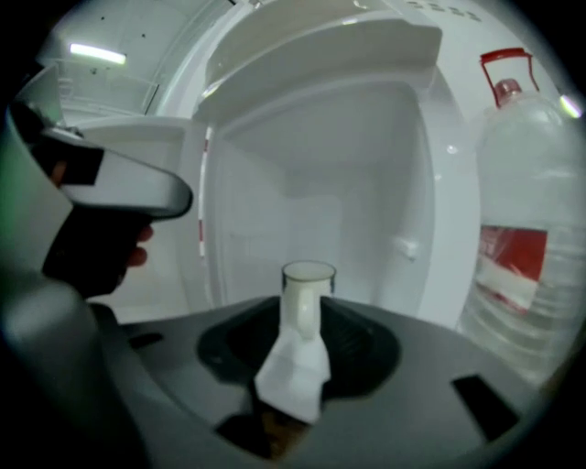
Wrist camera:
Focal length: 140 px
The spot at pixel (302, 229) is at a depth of 28.1 cm.
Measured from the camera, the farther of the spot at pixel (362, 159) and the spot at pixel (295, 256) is the spot at pixel (295, 256).
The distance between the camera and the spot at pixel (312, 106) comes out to 11.3 cm.
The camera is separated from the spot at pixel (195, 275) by 16.7 cm.
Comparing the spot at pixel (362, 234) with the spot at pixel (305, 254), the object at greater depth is the spot at pixel (305, 254).
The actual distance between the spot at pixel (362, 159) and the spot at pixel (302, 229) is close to 17.1 cm.
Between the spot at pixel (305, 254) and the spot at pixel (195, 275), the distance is 20.0 cm.
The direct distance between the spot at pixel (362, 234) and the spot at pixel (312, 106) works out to 20.4 cm.
